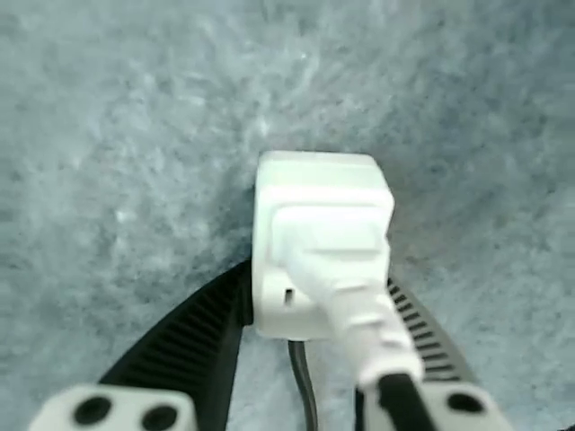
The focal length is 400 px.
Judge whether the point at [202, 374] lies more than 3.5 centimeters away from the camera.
yes
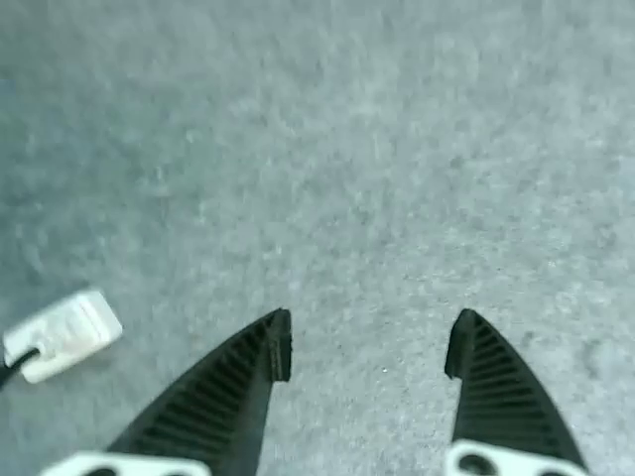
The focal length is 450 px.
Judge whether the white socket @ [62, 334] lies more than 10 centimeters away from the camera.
yes
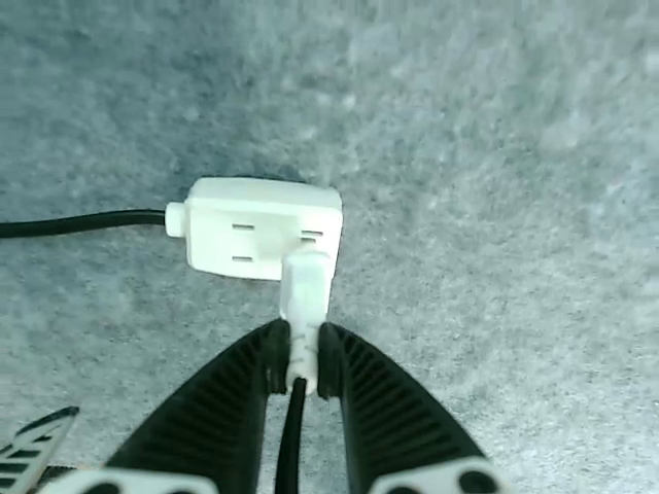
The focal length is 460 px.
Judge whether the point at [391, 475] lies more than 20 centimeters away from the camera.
no
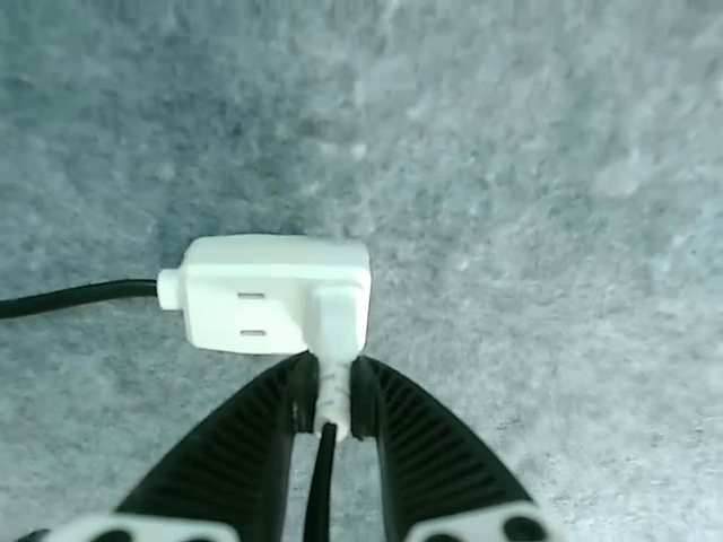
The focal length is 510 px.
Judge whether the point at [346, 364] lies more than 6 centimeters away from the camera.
yes
